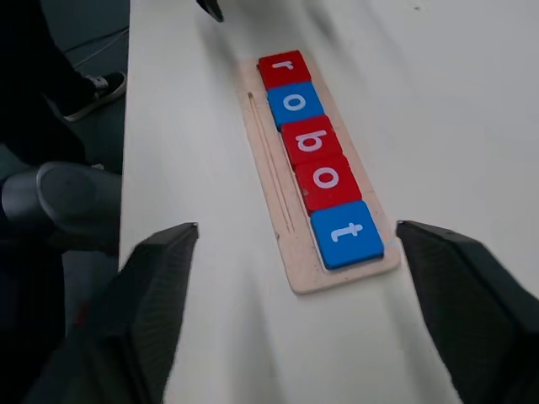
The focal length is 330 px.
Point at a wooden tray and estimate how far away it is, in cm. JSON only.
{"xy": [307, 275], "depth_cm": 15.7}
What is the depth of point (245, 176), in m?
0.18
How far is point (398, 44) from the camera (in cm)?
22.3
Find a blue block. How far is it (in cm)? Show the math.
Location: (349, 240)
Opposite edges: (339, 206), (354, 263)
Apparent size = √((354 - 339)² + (263 - 206)²) = 59 px
Actual size ≈ 2.8 cm
Depth = focal length · actual size / apparent size = 330 · 2.8 / 59 = 15.7 cm
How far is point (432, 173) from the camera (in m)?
0.18
